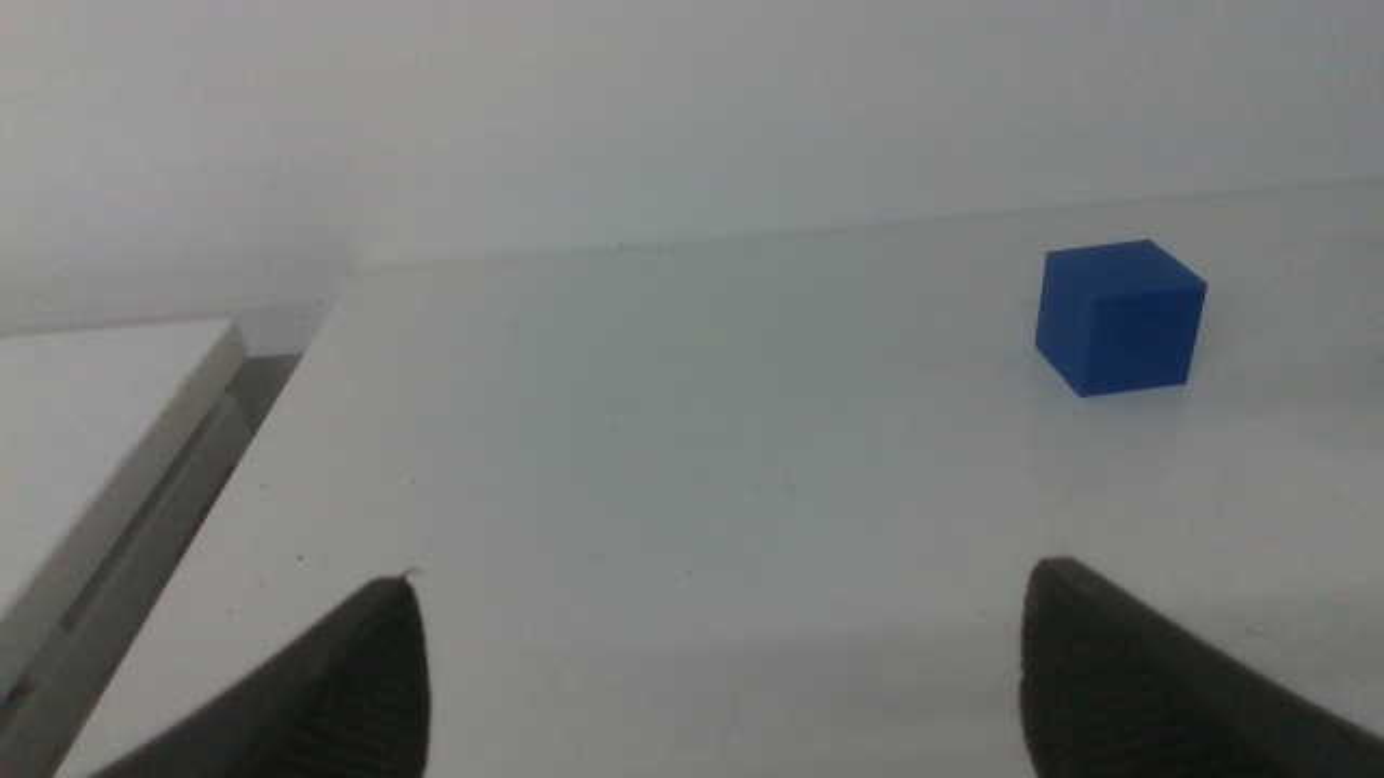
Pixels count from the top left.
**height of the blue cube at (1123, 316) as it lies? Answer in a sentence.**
Its top is 0.052 meters up.

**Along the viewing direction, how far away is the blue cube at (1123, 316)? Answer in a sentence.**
The camera is 0.414 meters from the blue cube at (1123, 316).

